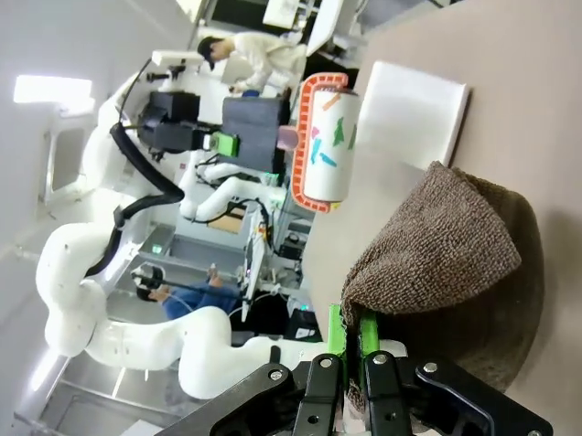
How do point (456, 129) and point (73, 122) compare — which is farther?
point (73, 122)

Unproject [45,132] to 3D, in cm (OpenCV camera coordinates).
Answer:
(-187.5, -67.5, 201.5)

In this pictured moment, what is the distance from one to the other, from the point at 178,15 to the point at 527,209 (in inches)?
213.11

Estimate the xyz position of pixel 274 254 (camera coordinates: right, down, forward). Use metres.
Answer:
(-0.115, 0.249, 2.263)

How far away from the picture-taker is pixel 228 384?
0.619m

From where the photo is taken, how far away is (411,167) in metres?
0.417

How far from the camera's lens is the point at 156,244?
5.455 m

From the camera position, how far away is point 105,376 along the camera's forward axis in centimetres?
277.9

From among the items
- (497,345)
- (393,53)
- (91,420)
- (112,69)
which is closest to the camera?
(497,345)

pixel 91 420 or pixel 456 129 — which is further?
pixel 91 420

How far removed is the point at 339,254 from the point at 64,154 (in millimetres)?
2785

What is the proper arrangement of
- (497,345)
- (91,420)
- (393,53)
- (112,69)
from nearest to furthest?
(497,345) < (393,53) < (91,420) < (112,69)

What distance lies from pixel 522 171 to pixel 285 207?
75.12 inches

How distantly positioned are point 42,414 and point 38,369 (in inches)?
17.04

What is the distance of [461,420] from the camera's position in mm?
74

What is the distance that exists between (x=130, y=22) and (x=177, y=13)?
1.579 m

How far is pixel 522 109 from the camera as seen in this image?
0.230 metres

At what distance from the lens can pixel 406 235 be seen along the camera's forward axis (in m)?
0.124

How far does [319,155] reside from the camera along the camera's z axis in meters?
0.283

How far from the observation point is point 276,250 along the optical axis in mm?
2218

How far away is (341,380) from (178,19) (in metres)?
5.443

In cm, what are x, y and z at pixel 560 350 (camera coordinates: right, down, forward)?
(17.4, 8.3, 15.1)
